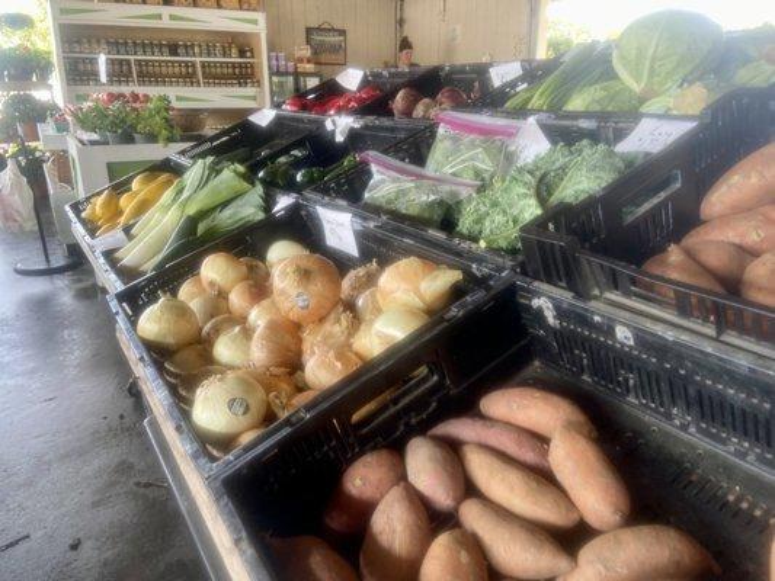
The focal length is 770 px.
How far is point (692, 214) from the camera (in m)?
1.137
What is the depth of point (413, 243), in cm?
119.9
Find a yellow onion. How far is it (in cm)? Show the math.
Position in the image: (416, 285)
Edge pixels: (377, 288), (461, 278)
Size in pixels = √((461 - 377)² + (288 - 278)²) = 85 px
Actual size ≈ 12.2 cm
Depth = focal length · actual size / size in pixels = 770 · 12.2 / 85 = 110.5 cm
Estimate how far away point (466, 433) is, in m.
0.946
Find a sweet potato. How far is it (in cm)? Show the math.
Position in the image: (534, 410)
Edge pixels: (480, 400), (593, 427)
Size in pixels = √((593 - 480)² + (427 - 400)²) = 116 px
Actual size ≈ 14.4 cm
Depth = focal length · actual size / size in pixels = 770 · 14.4 / 116 = 95.6 cm
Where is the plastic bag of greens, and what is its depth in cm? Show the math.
Position in the image: (413, 189)
Edge pixels: (359, 159), (458, 202)
Size in pixels = √((458 - 359)² + (202 - 159)²) = 108 px
Actual size ≈ 18.9 cm
Depth = focal length · actual size / size in pixels = 770 · 18.9 / 108 = 134.7 cm
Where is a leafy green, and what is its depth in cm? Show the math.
Position in the image: (666, 51)
Edge pixels: (615, 68), (720, 29)
Size in pixels = √((720 - 615)² + (68 - 29)²) = 112 px
Actual size ≈ 20.2 cm
Depth = focal length · actual size / size in pixels = 770 · 20.2 / 112 = 138.9 cm
